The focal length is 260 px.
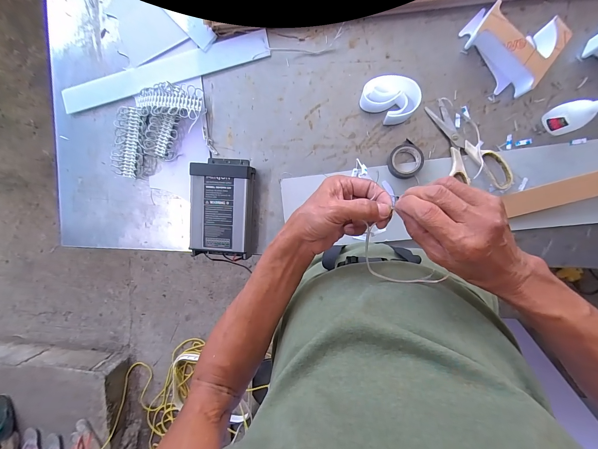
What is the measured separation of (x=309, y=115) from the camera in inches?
19.26

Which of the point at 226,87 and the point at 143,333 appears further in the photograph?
the point at 143,333

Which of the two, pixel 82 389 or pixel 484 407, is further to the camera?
pixel 82 389

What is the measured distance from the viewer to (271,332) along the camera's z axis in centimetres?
34.5

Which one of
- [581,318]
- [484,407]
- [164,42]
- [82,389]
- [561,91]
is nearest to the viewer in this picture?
[484,407]

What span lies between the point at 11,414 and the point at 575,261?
2.30 metres

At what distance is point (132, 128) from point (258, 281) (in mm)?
444

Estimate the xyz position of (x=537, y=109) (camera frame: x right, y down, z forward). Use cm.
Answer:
(40.3, -19.4, 43.5)

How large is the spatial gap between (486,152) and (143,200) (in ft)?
2.16

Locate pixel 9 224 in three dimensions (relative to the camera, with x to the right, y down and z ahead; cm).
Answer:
(-162.1, 0.1, 144.5)

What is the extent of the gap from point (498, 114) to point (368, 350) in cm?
45.6

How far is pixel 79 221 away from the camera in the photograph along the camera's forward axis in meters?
0.58

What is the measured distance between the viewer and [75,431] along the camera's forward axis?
1271 mm

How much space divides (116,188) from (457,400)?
25.93 inches

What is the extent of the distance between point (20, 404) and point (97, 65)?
174.9cm

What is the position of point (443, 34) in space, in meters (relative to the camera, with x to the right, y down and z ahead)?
(0.251, -0.329, 0.448)

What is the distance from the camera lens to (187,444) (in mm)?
238

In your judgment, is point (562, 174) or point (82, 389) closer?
point (562, 174)

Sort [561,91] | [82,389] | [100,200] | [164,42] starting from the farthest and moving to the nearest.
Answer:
1. [82,389]
2. [100,200]
3. [164,42]
4. [561,91]

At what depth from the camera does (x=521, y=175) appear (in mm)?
444

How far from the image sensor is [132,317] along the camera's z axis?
4.691 feet

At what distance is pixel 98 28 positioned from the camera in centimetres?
53.7

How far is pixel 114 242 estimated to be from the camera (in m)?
0.56
